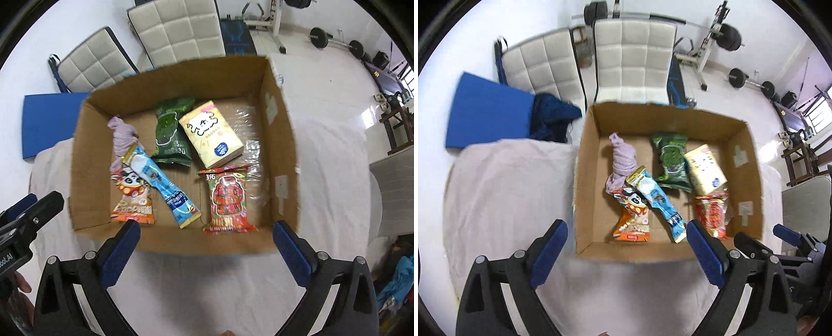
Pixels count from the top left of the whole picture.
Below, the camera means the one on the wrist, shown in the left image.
How long would a straight line from the open cardboard box @ (x=281, y=144) to the crinkly dark green pouch @ (x=171, y=132) be? Reply in plain English.

A string stretched from the open cardboard box @ (x=281, y=144) to the crinkly dark green pouch @ (x=171, y=132) would measure 6.2 inches.

From where this photo was taken, how far away is the spot at pixel (x=191, y=276)? Reply in plain English.

The depth of the spot at pixel (x=191, y=276) is 9.4 inches.

Does the open cardboard box @ (x=281, y=144) appear closer to the camera than the red snack bag @ (x=228, y=200) in this picture? (yes/no)

yes

Check whether the distance from the camera to the orange panda-print bag @ (x=133, y=199) is below 4.2 inches. (yes/no)

no

need distance the red snack bag @ (x=228, y=200) to the twisted lilac cloth @ (x=123, y=137)
Reply in plain English.

As the crow flies, the red snack bag @ (x=228, y=200) to the twisted lilac cloth @ (x=123, y=137) is 8.1 inches.

what is distance between the boxy yellow pack @ (x=211, y=134) and the spot at pixel (x=191, y=276)
Reply in plain English.

The Euclidean distance from the boxy yellow pack @ (x=211, y=134) to the spot at pixel (x=191, y=276) measures 9.3 inches.

whats closer to the camera the boxy yellow pack @ (x=211, y=134) or the twisted lilac cloth @ (x=123, y=137)
Reply in plain English.

Comparing the boxy yellow pack @ (x=211, y=134) and the twisted lilac cloth @ (x=123, y=137), the smaller distance from the camera belongs to the boxy yellow pack.

